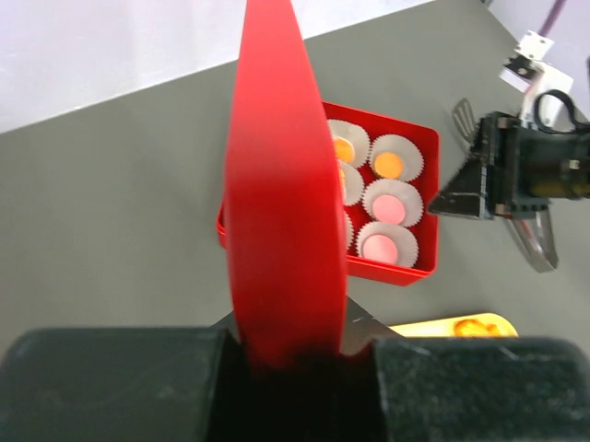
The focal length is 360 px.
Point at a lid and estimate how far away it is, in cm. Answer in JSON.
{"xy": [281, 184], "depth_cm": 5.3}
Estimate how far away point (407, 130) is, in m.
0.478
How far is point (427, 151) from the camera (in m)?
0.483
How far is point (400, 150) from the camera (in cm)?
49.9
